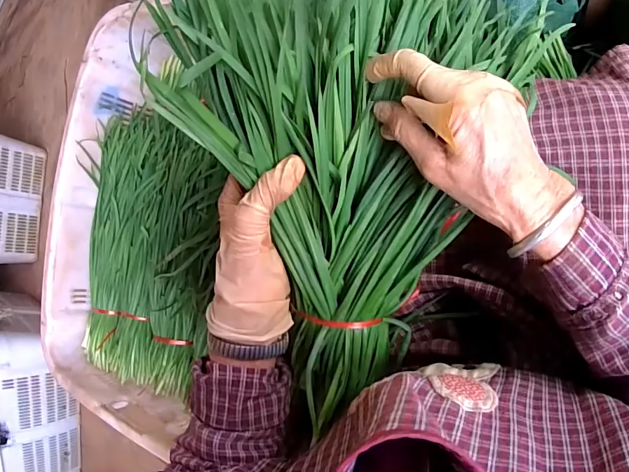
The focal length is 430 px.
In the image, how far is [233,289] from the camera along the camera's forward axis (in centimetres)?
30.9

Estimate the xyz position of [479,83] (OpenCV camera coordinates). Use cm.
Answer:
(9.5, -8.6, 22.5)

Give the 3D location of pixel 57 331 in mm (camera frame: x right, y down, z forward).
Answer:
(-457, 187, 664)

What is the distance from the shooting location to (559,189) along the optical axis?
0.23 m

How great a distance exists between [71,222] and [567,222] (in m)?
0.74

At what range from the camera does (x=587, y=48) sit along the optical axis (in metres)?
0.54

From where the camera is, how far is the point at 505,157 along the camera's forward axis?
0.744 ft

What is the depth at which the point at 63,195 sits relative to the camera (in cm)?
66.7

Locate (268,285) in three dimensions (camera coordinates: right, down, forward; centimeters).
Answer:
(-3.4, 3.7, 32.1)

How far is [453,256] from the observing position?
1.449 ft

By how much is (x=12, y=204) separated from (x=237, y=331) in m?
1.22

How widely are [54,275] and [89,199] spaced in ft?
0.51

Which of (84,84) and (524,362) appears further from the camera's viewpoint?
(84,84)

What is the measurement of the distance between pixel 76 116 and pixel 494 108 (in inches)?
27.60

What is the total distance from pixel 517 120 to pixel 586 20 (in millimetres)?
505

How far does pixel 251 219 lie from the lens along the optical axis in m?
0.30

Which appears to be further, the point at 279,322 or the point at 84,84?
the point at 84,84

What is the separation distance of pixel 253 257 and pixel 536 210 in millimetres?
192

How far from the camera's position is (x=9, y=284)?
1224mm

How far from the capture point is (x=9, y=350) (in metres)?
0.88
